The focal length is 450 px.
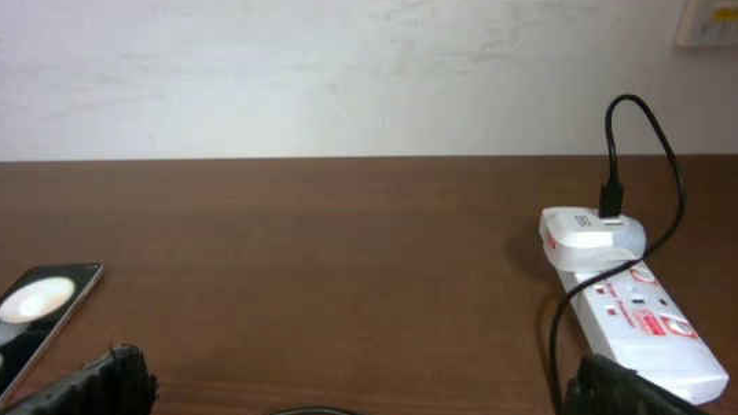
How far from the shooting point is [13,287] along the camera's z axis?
38.9 centimetres

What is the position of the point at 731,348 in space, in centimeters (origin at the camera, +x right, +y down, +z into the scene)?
(25.4, 9.9, 31.2)

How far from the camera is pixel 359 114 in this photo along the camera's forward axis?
608mm

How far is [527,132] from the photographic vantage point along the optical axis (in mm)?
608

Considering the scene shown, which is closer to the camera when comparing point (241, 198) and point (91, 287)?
point (91, 287)

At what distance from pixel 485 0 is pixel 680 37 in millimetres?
238

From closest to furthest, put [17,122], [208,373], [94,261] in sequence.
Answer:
[208,373] → [94,261] → [17,122]

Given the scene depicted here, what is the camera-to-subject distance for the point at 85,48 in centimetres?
58.2

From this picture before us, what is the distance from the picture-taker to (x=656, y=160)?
0.593 metres

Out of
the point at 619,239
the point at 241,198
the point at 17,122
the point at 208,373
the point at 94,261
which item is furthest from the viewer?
the point at 17,122

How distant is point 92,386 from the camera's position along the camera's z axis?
0.075 meters

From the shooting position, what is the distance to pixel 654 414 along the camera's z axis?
0.070 metres

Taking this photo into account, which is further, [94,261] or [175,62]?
[175,62]

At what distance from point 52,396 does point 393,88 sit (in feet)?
1.832

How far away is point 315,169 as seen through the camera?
60.3 cm

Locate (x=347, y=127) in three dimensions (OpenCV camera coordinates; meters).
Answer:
(-0.031, -0.111, 0.617)

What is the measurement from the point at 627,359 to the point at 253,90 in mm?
517

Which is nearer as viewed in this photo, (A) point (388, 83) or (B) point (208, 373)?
(B) point (208, 373)

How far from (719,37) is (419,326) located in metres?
0.506

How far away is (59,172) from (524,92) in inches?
25.61

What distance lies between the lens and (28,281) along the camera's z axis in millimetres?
397

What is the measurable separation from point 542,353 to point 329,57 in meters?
0.430

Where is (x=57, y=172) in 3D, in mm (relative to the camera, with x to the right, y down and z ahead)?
(-444, -50, 624)
